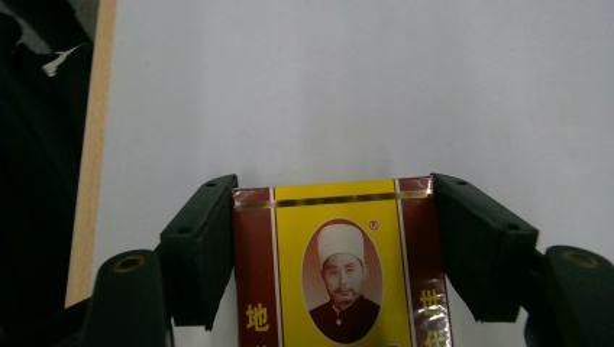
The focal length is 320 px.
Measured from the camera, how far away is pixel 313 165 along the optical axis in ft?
0.395

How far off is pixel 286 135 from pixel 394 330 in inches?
2.99

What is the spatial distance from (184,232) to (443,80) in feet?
0.379

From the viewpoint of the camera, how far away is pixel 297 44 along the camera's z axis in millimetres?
128

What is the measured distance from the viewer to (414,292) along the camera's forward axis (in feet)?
0.250

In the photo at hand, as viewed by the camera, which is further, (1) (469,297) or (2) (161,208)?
(2) (161,208)

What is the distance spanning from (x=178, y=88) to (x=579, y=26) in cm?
17.3

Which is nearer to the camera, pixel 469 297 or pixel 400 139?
pixel 469 297

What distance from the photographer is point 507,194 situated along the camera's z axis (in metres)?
0.123

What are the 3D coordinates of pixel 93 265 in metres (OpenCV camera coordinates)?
(-0.075, 0.033, 0.110)

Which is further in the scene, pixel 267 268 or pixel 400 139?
pixel 400 139

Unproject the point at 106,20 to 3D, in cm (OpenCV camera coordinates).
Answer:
(-8.2, -6.2, 12.7)

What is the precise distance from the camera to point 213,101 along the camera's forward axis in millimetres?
121

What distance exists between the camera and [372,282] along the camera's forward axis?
76 mm

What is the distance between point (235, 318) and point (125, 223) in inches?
2.11

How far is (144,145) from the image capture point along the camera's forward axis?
0.117m

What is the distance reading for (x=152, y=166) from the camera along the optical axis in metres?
0.116

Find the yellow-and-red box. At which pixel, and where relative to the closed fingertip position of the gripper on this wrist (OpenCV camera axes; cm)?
(339, 268), offset (-0.1, 1.7, -3.6)
